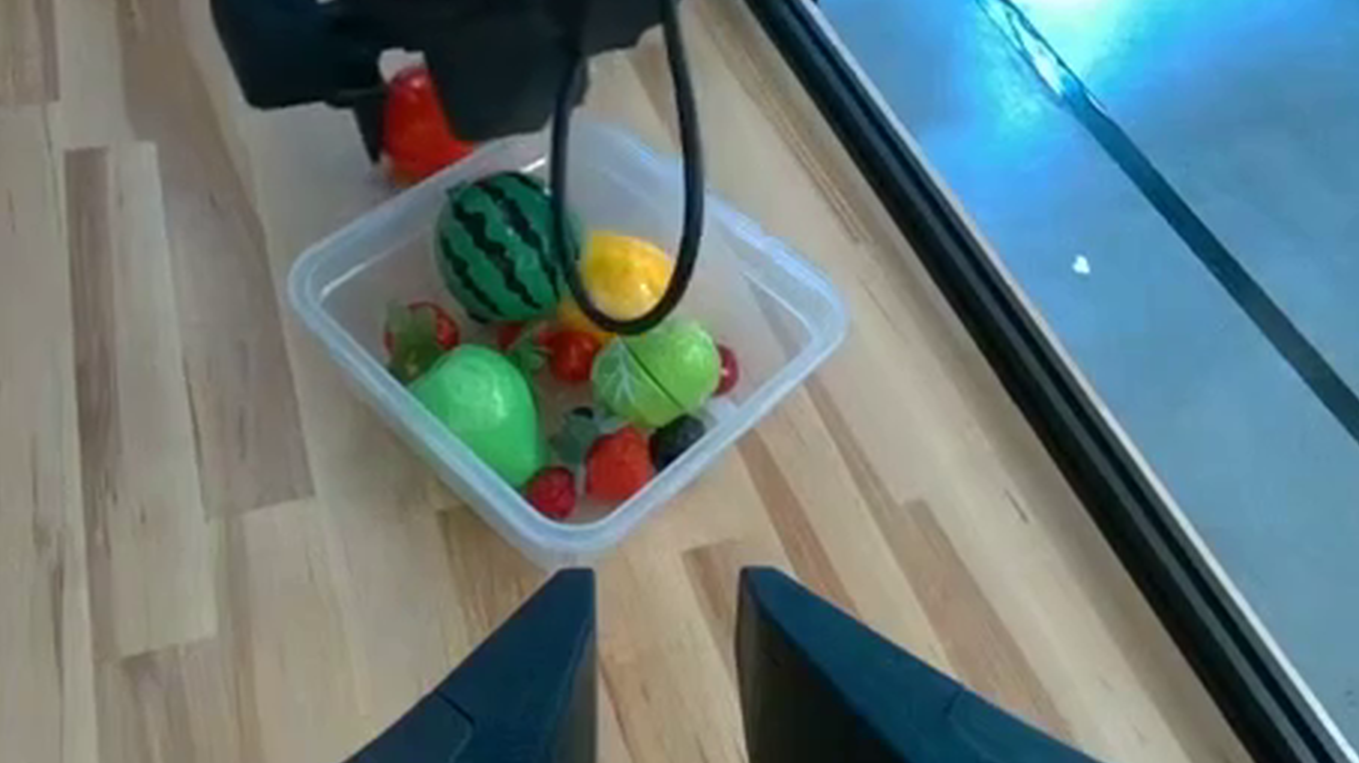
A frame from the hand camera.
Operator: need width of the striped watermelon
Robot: Around 49 mm.
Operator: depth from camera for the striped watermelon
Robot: Around 393 mm.
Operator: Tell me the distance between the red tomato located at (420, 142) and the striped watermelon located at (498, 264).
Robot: Around 119 mm.
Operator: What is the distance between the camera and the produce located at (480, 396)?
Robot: Around 372 mm.
